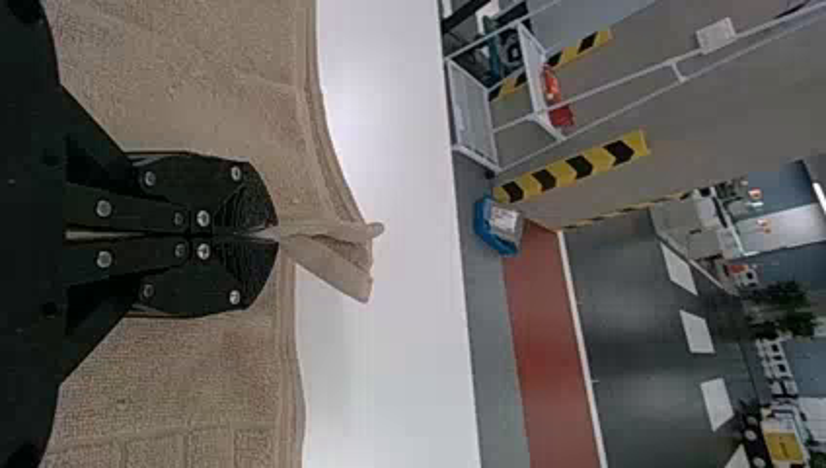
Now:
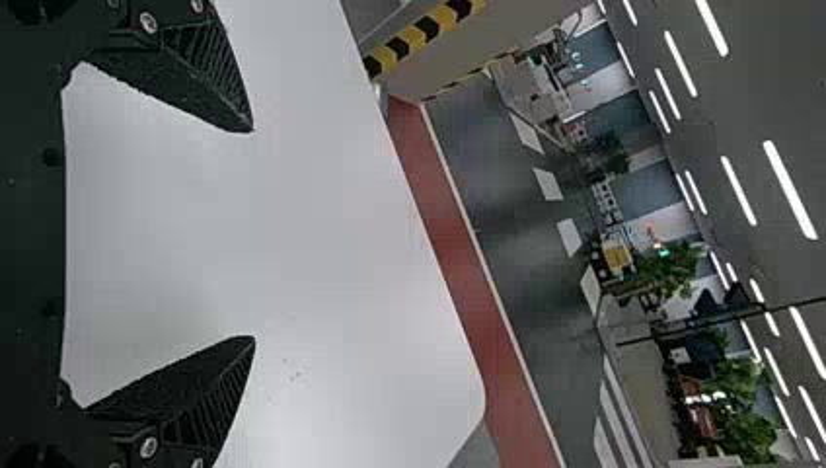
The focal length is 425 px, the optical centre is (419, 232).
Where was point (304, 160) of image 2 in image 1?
out of view
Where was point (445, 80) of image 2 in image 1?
[591, 214]
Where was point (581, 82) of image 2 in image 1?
[758, 221]
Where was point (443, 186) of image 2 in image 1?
[565, 322]
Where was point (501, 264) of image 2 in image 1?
[619, 426]
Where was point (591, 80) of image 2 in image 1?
[771, 220]
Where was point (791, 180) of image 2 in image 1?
out of view
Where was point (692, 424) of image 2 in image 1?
out of view
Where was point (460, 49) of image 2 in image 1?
[613, 189]
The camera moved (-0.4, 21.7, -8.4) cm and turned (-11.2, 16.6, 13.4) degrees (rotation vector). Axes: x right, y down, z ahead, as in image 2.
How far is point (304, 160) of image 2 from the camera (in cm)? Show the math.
Match in image 1: out of view, so can't triangulate
Depth by eye ≈ 38.2 cm
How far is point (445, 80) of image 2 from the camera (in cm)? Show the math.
Match in image 1: (591, 214)
Lens distortion: small
With the camera's turn undone = (591, 214) rotated by (11.2, -16.6, -13.4) degrees = (446, 109)
Disparity in y = 109 - 80 = 29 px
Pixels from centre = 109 - 232 = -123 px
Depth = (focal length * move down - pixels from centre * move ahead) / disparity = (425 * 21.7 - (-123) * (-8.4)) / 29 = (9222.5 - 1033.2) / 29 = 8189.3 / 29 = 282.4 cm
